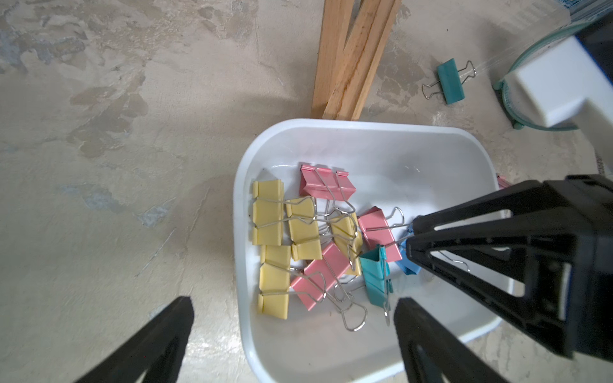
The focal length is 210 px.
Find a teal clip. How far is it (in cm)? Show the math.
Position in the image: (448, 71)
Edges: (437, 69), (464, 93)
Span in pixels = √((464 - 437)² + (93 - 69)²) = 36 px
Actual span ≈ 4.5 cm
Distance = focal length · actual span / span in pixels = 210 · 4.5 / 36 = 26.2 cm
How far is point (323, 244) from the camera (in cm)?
20.3
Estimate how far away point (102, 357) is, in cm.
14.2
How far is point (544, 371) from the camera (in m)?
0.288
